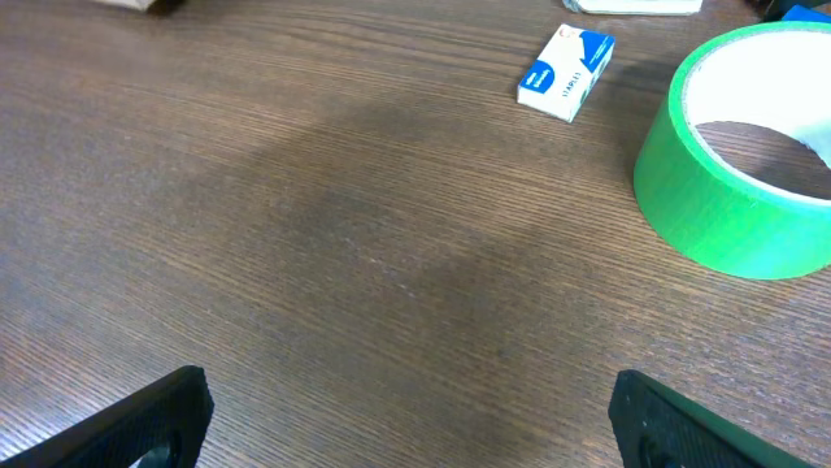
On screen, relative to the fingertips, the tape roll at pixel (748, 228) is higher.
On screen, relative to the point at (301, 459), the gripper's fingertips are higher.
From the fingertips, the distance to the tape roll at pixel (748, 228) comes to 5.4 in.
